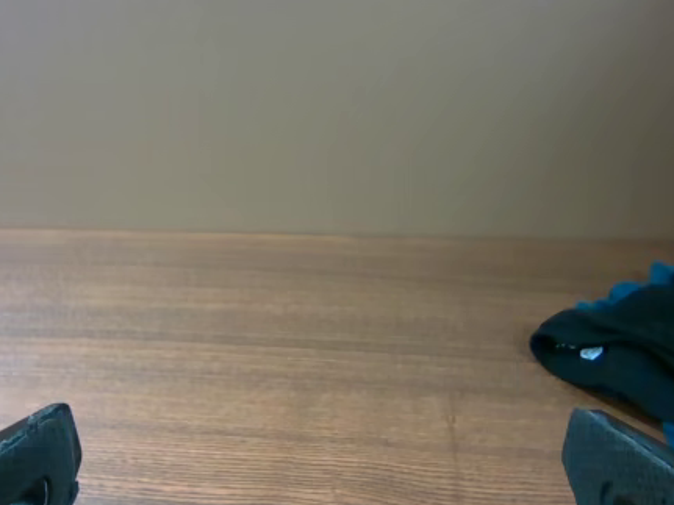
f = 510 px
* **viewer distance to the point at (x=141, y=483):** 30.4 centimetres.
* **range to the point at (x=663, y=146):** 55.1 centimetres.
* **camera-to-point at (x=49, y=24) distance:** 52.4 centimetres.
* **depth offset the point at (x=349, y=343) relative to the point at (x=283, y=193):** -17.1 centimetres.
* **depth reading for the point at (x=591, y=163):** 56.5 centimetres.
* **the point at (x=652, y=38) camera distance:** 50.2 centimetres.
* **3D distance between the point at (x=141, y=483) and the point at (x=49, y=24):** 47.6 centimetres.
